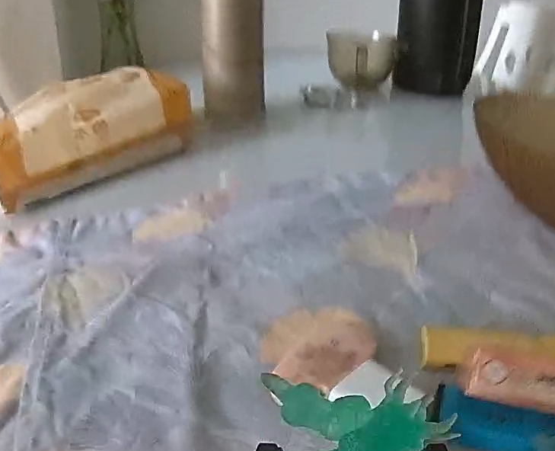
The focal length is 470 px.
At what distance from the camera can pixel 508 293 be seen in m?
0.248

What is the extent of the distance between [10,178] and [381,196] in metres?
0.312

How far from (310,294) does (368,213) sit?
99mm

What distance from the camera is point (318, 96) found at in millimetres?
605

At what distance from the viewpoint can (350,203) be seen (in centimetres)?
34.3

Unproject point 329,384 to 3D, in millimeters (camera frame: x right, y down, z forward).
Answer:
(22, 68, 194)

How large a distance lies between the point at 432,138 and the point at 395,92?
0.209m

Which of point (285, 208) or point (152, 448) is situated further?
point (285, 208)

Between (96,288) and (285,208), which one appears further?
(285,208)

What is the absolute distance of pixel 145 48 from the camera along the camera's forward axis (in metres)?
0.940

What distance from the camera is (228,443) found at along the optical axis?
17.3cm

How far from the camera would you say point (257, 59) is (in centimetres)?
50.5

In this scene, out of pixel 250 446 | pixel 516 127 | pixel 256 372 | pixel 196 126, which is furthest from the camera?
pixel 196 126

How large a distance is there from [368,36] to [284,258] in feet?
1.607

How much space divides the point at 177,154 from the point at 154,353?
0.897ft

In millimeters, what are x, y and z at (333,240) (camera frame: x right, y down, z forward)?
(36, 9, 300)

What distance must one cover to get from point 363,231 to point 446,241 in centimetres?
5.6

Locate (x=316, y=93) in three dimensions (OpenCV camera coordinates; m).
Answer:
(0.047, -0.178, 0.611)

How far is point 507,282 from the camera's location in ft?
0.844

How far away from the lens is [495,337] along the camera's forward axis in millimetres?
203

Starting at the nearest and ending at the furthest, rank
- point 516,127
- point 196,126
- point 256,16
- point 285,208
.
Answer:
1. point 285,208
2. point 516,127
3. point 256,16
4. point 196,126

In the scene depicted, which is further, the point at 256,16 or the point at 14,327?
the point at 256,16

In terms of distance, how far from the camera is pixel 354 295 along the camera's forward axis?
0.251 meters
